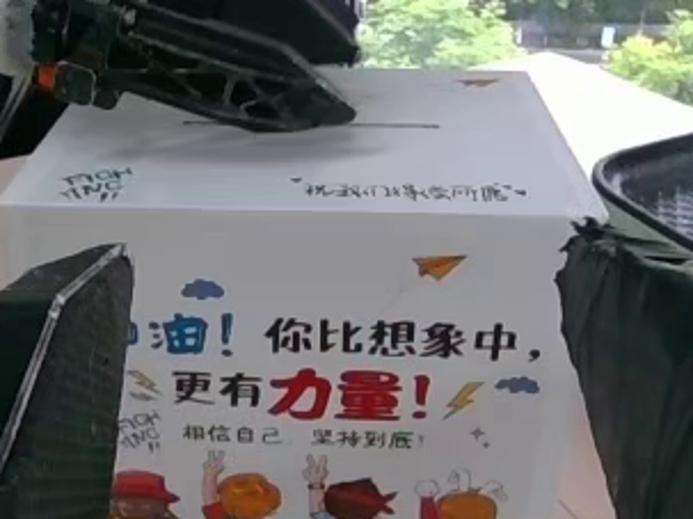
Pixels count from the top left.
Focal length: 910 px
<question>Which object has the greater depth, pixel (531,513) or pixel (282,165)?</question>
<answer>My answer is pixel (531,513).</answer>
<question>Which one is more distant from the lens: pixel (142,42) or pixel (664,506)?</question>
<answer>It would be pixel (142,42).</answer>
<question>how far away is pixel (458,318) from the camera in this shot</question>
<answer>It's 25.2 centimetres away.</answer>
<question>Find the distance between pixel (616,218) and the camera.</question>
<answer>47.4 centimetres.</answer>
<question>Compute the depth of pixel (42,339) in camera coordinates.</question>
<answer>7.3 centimetres or so.</answer>
